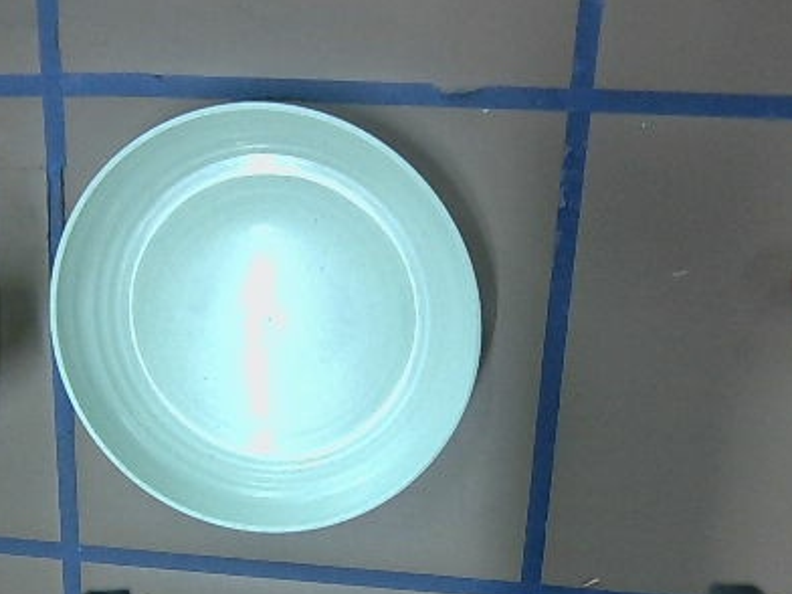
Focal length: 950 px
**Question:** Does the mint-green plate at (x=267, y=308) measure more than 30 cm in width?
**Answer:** no

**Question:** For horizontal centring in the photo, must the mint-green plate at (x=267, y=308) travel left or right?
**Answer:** right

